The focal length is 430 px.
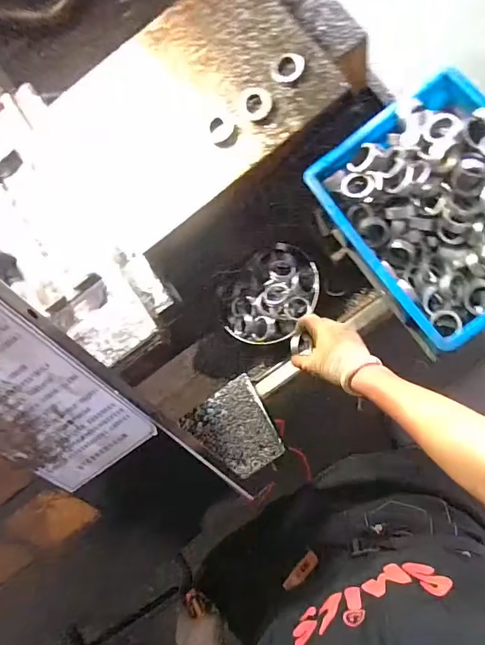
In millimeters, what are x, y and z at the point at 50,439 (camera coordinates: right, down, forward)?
(-137, 88, 324)

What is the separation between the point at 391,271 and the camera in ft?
2.062

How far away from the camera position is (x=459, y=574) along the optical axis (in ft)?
1.183

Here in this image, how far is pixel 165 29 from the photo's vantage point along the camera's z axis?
29.66 inches

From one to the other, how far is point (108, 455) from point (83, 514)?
0.068 m

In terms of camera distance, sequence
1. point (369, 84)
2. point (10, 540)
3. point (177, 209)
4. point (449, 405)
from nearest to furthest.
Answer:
1. point (10, 540)
2. point (449, 405)
3. point (177, 209)
4. point (369, 84)

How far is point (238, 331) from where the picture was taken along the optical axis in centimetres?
79.7

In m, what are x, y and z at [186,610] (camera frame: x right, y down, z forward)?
(-0.085, 0.452, 0.639)

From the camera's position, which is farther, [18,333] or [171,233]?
[171,233]

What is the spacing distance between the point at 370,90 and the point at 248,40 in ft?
0.810

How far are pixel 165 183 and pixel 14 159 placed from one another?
0.211 m

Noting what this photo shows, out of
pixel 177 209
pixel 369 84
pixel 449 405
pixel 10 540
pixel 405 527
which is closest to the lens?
pixel 10 540

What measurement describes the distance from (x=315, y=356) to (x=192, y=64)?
50.7cm

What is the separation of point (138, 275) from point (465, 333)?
494 millimetres

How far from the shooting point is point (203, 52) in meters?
0.739

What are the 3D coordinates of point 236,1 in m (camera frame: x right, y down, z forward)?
(-0.001, -0.498, 0.739)

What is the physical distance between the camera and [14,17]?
921 mm

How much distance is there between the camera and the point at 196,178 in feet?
2.314

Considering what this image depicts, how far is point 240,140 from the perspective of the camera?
694 millimetres

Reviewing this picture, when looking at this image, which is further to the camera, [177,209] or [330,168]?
[177,209]

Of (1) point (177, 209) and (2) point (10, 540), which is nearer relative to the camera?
(2) point (10, 540)

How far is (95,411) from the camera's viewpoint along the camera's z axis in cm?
32.1

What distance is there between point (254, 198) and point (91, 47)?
2.031 ft
